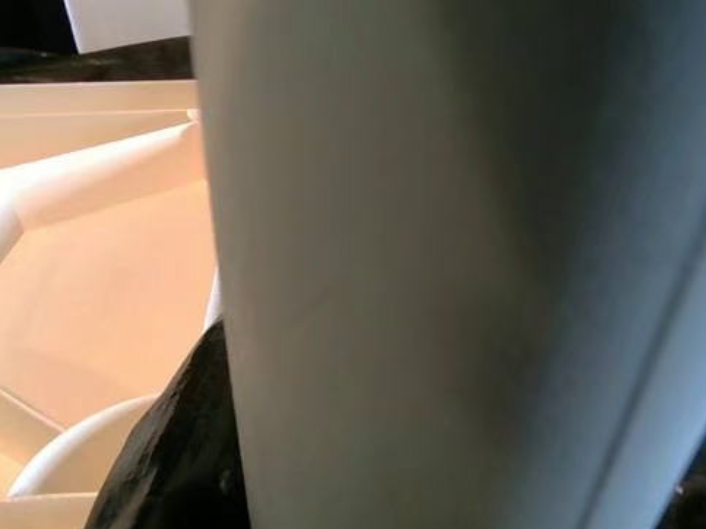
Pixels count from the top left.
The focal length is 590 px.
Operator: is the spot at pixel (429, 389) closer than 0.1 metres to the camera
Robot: Yep.
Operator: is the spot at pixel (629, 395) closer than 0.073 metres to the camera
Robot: Yep.
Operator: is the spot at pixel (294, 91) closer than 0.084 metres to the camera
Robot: Yep.
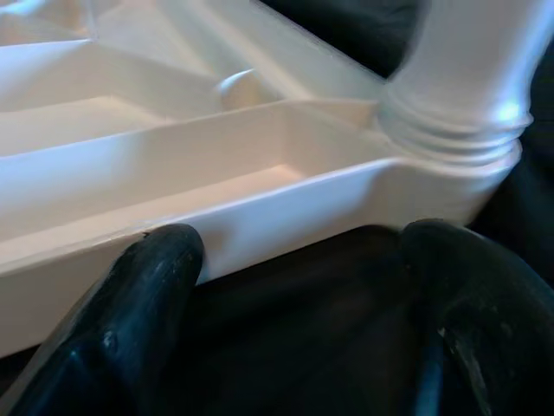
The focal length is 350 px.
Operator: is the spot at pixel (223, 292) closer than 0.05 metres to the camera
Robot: Nope.
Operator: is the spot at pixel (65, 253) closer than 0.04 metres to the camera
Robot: Nope.
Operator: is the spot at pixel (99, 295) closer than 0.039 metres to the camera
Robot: Nope.
